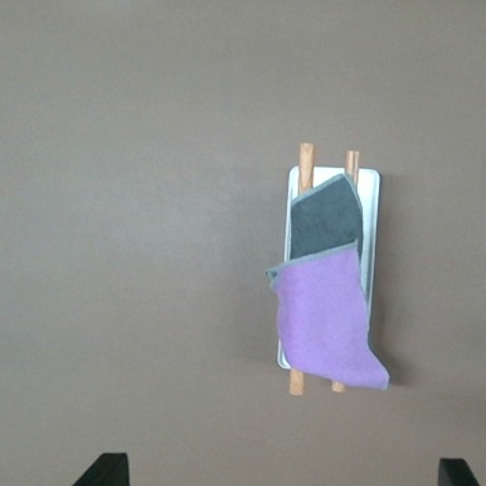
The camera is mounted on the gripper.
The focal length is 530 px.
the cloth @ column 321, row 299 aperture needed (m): 0.092
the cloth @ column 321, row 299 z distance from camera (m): 0.504
